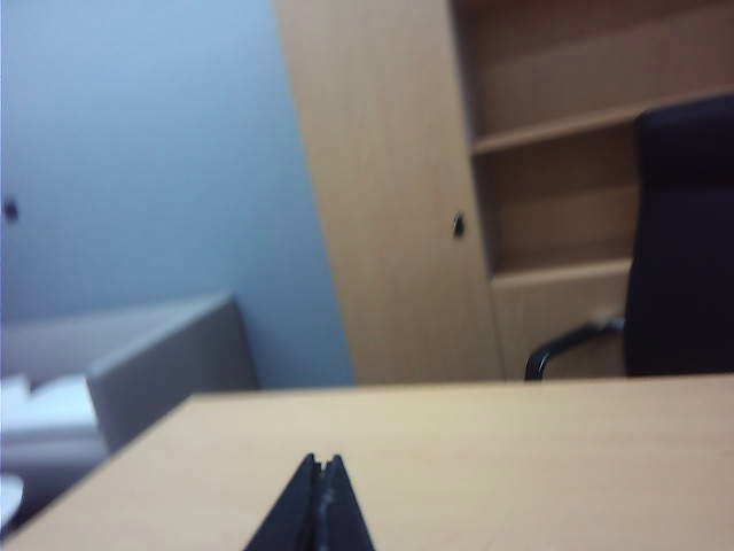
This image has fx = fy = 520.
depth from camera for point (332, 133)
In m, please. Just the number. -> 1.67
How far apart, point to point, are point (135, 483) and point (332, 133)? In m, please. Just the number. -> 1.15
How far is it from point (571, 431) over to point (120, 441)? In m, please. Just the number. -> 1.73
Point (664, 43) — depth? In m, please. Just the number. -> 1.57
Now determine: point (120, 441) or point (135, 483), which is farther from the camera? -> point (120, 441)
